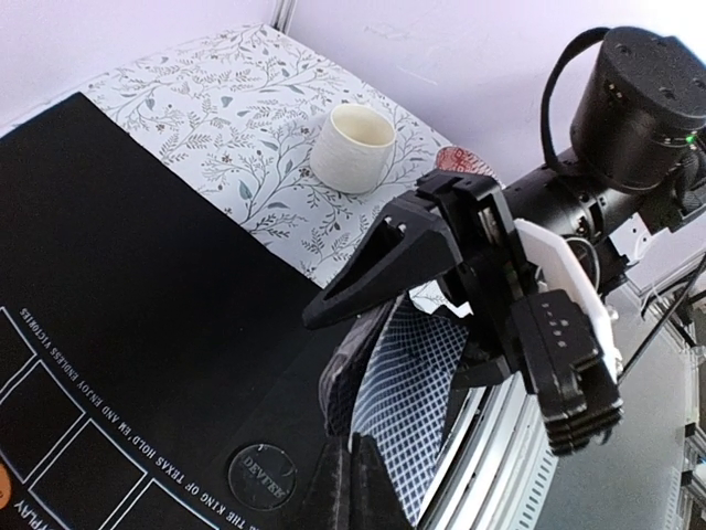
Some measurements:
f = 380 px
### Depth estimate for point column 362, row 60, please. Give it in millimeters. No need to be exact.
That's 730 mm.

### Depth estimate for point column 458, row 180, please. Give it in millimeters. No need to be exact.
That's 165 mm.

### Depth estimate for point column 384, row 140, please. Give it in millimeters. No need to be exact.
That's 483 mm.

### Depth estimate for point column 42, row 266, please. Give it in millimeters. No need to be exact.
That's 303 mm.

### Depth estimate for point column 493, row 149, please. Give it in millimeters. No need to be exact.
That's 696 mm.

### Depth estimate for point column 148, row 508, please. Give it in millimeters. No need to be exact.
That's 236 mm.

